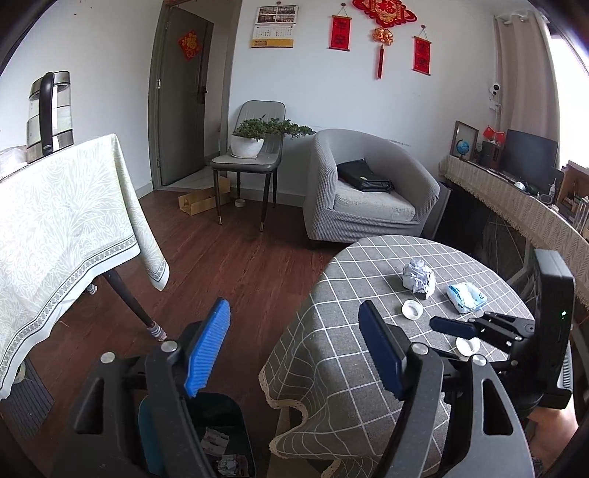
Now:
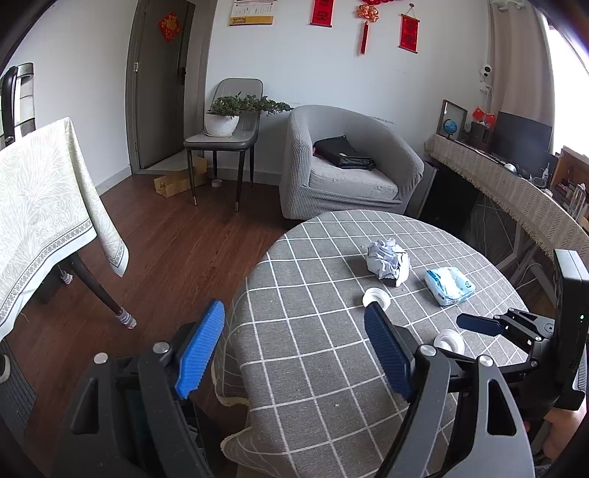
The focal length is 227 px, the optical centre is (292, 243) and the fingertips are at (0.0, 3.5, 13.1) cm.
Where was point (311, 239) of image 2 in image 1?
[356, 262]
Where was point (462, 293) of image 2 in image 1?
[476, 303]
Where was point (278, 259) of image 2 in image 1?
[334, 278]
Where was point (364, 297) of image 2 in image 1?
[402, 307]
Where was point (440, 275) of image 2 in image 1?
[459, 289]
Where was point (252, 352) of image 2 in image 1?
[327, 350]
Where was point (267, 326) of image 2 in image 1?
[335, 331]
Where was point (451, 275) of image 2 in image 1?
[468, 289]
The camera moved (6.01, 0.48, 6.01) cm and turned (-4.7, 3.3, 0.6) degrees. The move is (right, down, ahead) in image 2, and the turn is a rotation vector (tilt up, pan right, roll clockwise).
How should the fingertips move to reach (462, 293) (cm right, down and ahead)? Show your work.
Same point in image 1: (476, 303)
Lens distortion: too large to triangulate
Estimated depth ~ 24.5 cm
Right of the camera ~ 23.7 cm
Down from the camera ~ 7.0 cm
From the fingertips = (right, down, depth) - fingertips = (23.7, 7.0, 24.5) - (0.0, 3.5, 13.1) = (23.7, 3.5, 11.4) cm
Between the fingers? no
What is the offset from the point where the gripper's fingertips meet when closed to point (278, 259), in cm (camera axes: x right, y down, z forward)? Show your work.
Same point in image 1: (334, 278)
Lens distortion: small
Corrected for the turn = (334, 278) rotated by (4.7, -3.3, -0.6) degrees = (321, 259)
Parallax in x = 321 - 278 = 43 px
Pixels from centre = 321 - 292 = 29 px
Depth = (focal length * move right - pixels from centre * move ahead) / parallax = (227 * 6.01 - 29 * 6.01) / 43 = (1364.27 - 174.29) / 43 = 1189.98 / 43 = 27.7 cm
Right of the camera = (x - centre x) * depth / focal length = (278 - 292) * 27.7 / 227 = -1.7 cm
Down from the camera = (y - centre y) * depth / focal length = (259 - 243) * 27.7 / 227 = 2.0 cm
From the fingertips = (right, down, depth) - fingertips = (-1.7, 2.0, 27.7) - (0.0, 3.5, 13.1) = (-1.7, -1.5, 14.6) cm
Between the fingers? no
